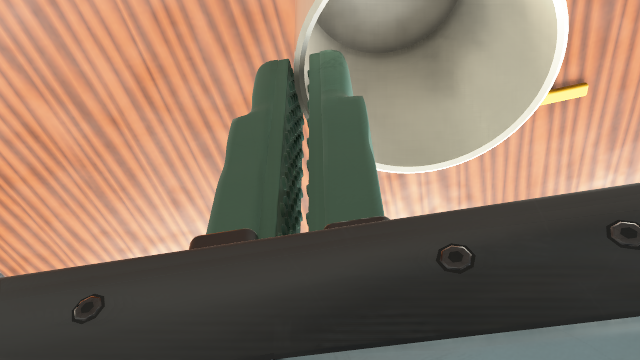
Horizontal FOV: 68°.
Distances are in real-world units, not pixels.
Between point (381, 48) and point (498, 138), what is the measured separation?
8.7 cm

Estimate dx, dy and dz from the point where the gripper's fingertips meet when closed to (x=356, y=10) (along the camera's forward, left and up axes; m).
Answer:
(0.061, -0.021, 0.045)

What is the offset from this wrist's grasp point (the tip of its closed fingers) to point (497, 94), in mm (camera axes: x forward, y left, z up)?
(17, -67, 0)

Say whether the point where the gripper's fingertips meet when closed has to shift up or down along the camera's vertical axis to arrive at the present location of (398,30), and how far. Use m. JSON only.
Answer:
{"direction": "up", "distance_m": 0.038}

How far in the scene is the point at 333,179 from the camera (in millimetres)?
95

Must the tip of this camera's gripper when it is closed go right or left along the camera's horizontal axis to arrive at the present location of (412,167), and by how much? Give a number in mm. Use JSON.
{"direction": "right", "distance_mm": 37}

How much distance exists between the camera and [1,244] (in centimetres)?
61.8

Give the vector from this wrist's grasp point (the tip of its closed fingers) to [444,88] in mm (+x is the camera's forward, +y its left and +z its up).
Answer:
(41, -55, 6)

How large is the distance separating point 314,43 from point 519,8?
0.251 feet

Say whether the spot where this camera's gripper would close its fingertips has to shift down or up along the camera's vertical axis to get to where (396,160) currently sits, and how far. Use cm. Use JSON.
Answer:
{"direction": "down", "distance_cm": 2.3}

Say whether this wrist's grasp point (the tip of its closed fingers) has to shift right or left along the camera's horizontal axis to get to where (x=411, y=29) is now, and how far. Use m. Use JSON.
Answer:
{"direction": "right", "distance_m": 0.047}

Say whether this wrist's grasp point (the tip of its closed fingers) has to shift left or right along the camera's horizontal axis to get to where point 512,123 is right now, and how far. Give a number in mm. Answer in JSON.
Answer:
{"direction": "right", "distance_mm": 68}

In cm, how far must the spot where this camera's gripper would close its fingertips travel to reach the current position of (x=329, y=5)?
7.6

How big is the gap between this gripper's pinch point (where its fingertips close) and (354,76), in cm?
5.9

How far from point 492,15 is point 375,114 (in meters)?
0.057

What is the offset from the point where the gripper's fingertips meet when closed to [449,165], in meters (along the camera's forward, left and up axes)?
(0.015, -0.049, -0.025)

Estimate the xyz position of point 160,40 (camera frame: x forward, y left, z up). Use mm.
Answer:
(459, 154, 135)

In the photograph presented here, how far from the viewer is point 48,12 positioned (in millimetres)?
432

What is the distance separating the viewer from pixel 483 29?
186 mm

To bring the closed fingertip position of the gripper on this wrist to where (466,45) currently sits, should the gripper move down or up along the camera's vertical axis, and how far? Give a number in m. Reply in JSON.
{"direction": "up", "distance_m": 0.025}
